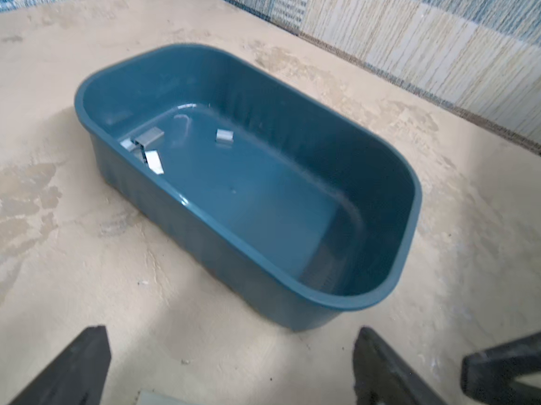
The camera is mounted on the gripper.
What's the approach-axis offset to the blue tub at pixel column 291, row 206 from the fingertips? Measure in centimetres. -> 17.0
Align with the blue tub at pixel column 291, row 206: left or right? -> right
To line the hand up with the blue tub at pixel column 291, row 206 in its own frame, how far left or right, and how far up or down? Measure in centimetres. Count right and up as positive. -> [5.8, -6.7]
